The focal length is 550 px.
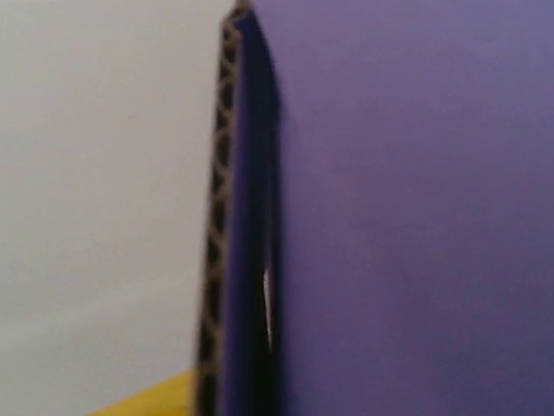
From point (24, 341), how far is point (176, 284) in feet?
0.225

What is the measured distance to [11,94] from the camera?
274mm

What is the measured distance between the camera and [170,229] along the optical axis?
265 mm

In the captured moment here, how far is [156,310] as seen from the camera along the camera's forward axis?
0.820ft

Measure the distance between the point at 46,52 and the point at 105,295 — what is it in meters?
0.137

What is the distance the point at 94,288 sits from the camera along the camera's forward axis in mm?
248

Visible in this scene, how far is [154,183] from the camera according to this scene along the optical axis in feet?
0.890

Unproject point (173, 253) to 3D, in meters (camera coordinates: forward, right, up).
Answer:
(0.261, -0.049, -0.021)

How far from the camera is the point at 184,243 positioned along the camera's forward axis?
263 millimetres

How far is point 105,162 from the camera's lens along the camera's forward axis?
0.887ft

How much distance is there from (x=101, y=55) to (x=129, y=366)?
16.3cm

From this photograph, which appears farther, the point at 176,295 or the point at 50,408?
the point at 176,295

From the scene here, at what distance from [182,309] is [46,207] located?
0.081 metres

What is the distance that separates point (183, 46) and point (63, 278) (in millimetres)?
142

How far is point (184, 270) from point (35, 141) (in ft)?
0.325

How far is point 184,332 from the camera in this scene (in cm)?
24.9

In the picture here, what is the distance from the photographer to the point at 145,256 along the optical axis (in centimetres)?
25.8

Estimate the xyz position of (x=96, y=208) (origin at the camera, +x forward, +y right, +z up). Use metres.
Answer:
(0.261, -0.087, 0.000)

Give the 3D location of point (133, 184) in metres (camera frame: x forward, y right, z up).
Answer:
(0.269, -0.071, 0.011)
